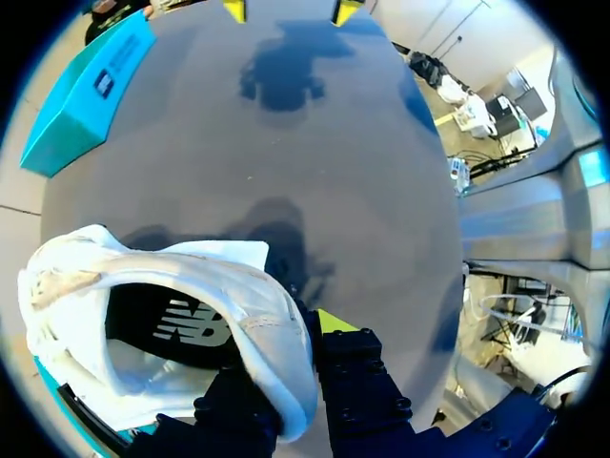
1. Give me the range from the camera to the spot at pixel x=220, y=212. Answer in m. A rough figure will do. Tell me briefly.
The range from the camera to the spot at pixel x=220, y=212 is 0.23 metres.
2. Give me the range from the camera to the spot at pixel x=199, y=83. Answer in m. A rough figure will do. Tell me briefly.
The range from the camera to the spot at pixel x=199, y=83 is 0.24 metres.
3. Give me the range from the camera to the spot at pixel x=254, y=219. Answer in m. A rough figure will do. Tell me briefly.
The range from the camera to the spot at pixel x=254, y=219 is 0.24 metres.
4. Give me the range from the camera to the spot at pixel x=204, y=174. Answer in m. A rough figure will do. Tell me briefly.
The range from the camera to the spot at pixel x=204, y=174 is 0.23 metres.
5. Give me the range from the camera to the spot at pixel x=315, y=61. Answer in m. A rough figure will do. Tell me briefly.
The range from the camera to the spot at pixel x=315, y=61 is 0.27 metres.
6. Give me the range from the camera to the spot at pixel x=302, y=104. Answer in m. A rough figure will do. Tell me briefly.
The range from the camera to the spot at pixel x=302, y=104 is 0.26 metres.
